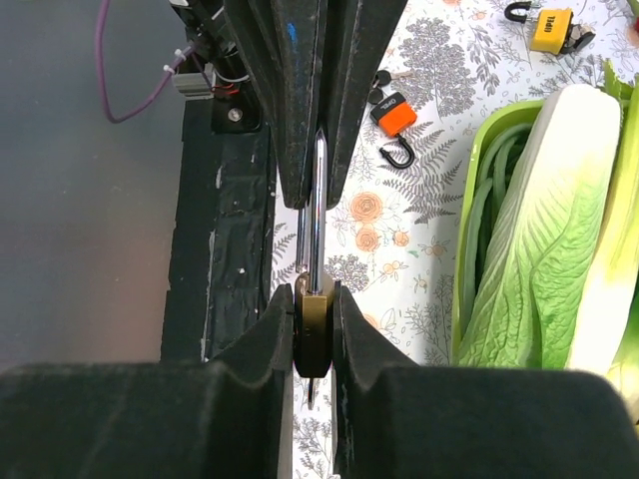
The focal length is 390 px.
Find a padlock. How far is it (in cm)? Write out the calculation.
Pixel: (393, 115)
Edges: (382, 100), (404, 129)
Apparent size = sqrt((404 - 382)**2 + (129 - 100)**2) = 36 px
Physical size ~ 4.6 cm
Distance = focal length * physical size / apparent size = 390 * 4.6 / 36 = 49.8 cm
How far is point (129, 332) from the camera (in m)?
0.481
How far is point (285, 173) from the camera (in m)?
0.118
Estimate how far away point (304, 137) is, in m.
0.108
